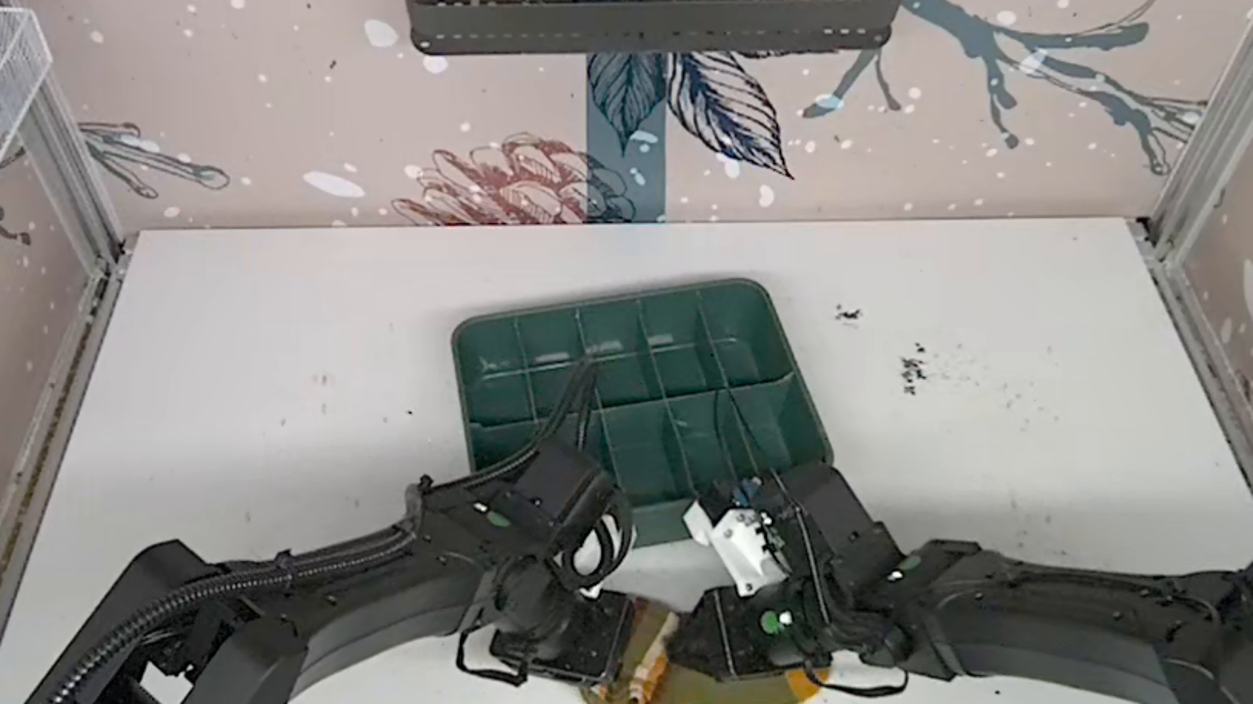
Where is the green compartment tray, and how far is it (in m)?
(692, 388), 1.104 m
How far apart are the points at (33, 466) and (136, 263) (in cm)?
24.7
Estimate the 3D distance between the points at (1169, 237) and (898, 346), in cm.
37.9
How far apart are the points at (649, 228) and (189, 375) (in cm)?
51.0
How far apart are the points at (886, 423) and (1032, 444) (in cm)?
13.8
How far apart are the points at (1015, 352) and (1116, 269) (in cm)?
18.3
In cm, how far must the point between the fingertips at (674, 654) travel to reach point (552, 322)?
33.2
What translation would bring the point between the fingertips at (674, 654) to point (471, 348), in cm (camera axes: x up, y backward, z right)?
24.2, -14.7, -17.6
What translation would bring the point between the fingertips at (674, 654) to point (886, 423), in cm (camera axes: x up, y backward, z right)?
16.8, -18.5, 22.0
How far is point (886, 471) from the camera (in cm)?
104.5
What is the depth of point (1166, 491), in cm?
102.4
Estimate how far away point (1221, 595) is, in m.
0.52
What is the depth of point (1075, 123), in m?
1.17
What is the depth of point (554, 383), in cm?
110.8
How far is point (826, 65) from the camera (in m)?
1.12
